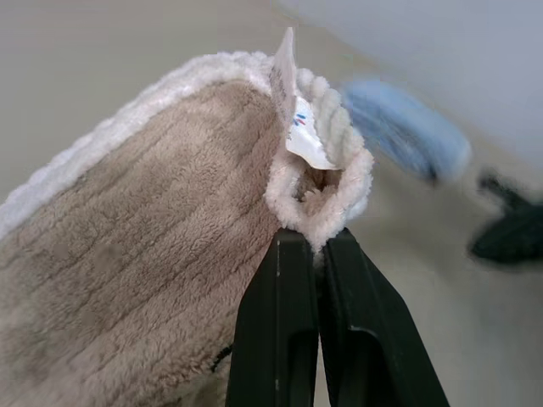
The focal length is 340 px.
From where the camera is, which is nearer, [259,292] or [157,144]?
[259,292]

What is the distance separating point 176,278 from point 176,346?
22 mm

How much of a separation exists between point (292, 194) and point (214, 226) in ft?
0.097

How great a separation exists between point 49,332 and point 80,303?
0.037ft

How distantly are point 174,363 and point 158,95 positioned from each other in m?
0.101

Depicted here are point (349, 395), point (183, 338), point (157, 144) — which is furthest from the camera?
point (157, 144)

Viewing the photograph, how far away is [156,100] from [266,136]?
4.9 centimetres

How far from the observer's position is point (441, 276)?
0.264 m

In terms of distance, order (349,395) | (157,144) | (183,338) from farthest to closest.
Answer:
(157,144), (183,338), (349,395)

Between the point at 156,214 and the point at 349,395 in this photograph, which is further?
the point at 156,214

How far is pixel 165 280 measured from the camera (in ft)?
0.341

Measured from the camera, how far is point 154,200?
11.8cm

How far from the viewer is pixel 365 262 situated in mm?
72

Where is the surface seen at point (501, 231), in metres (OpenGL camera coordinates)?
(0.117, -0.013, -0.168)

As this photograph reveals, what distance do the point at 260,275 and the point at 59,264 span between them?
0.078 meters

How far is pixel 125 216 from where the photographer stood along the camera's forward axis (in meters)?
0.116

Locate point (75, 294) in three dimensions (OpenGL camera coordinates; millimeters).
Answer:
(-62, -28, -104)

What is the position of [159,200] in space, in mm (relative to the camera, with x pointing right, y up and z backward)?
(-40, 2, -118)

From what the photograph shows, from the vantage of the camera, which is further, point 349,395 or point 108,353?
point 108,353

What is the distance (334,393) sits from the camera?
0.221ft

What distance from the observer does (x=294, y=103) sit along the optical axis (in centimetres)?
10.6

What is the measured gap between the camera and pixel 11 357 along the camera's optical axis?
0.097 meters

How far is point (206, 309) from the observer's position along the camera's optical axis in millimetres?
95
